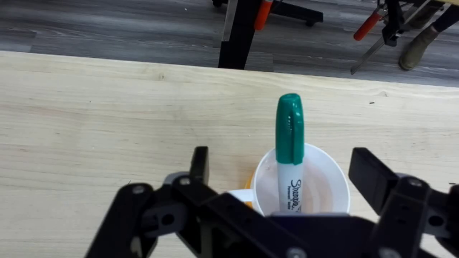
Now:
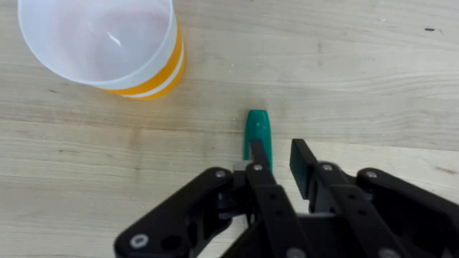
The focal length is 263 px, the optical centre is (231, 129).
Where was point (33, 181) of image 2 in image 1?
out of view
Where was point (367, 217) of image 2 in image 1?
on the gripper
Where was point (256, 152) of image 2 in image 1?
on the gripper
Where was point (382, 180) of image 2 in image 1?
on the gripper
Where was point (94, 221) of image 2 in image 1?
out of view
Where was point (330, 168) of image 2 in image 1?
on the gripper
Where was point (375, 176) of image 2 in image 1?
on the gripper
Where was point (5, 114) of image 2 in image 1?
out of view
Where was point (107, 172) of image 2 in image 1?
out of view
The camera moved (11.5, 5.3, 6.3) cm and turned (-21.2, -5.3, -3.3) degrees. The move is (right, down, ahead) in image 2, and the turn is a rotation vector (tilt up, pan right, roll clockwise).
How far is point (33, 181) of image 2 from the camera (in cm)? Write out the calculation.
Same point in image 1: out of view, so can't triangulate
Depth by eye ~ 20.1 cm
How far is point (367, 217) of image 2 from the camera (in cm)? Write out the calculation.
Same point in image 1: it moves with the camera, so can't triangulate
Depth by eye ~ 8.6 cm
